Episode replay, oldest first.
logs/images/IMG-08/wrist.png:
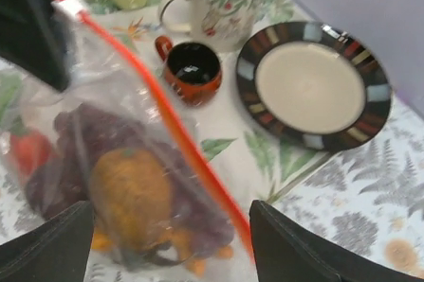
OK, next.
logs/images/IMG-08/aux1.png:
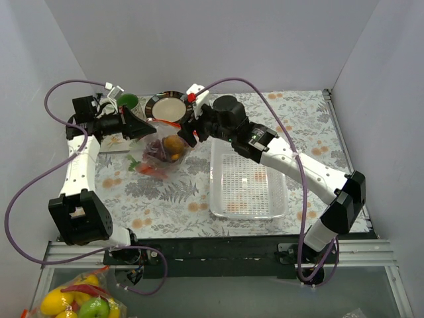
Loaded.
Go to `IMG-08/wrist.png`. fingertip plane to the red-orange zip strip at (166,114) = 6.5 cm.
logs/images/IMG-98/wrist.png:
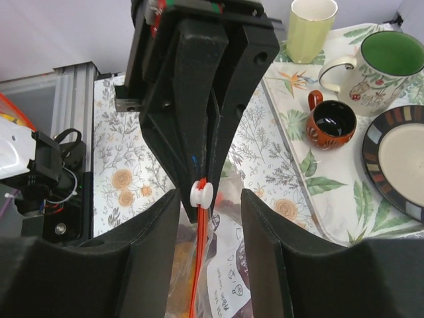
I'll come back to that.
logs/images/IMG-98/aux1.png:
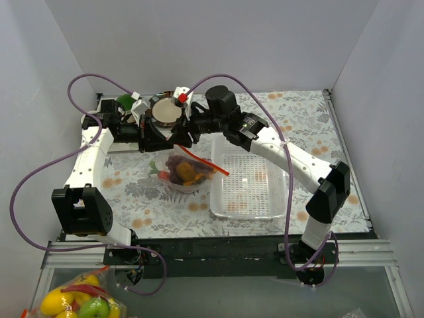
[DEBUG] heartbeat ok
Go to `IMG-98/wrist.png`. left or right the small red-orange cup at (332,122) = Right.
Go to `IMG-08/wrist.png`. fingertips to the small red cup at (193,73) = 40.3 cm.
